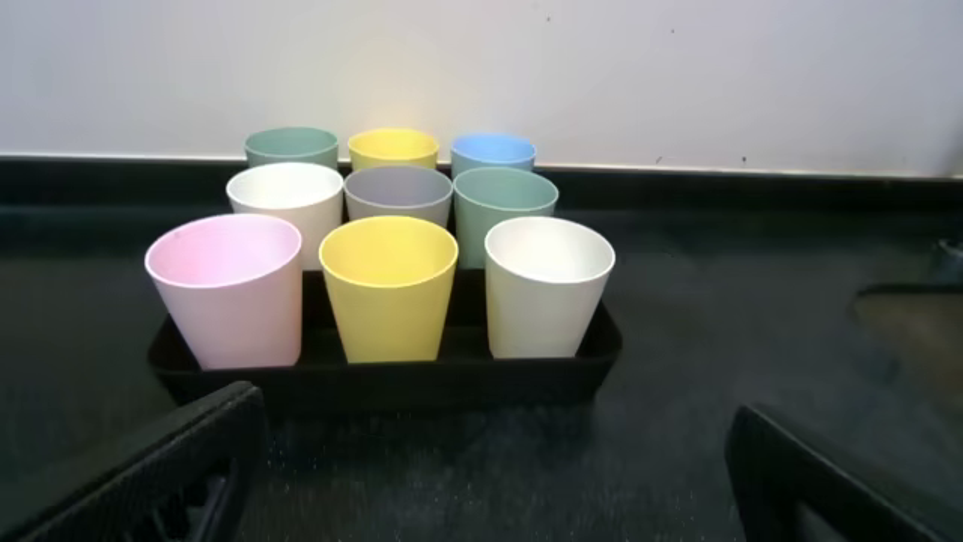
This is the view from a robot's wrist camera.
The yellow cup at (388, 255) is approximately 63 millimeters in width.
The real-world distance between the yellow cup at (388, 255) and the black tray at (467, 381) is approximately 90 millimeters.
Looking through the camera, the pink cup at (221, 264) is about 287 millimeters away.
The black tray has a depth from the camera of 273 millimeters.
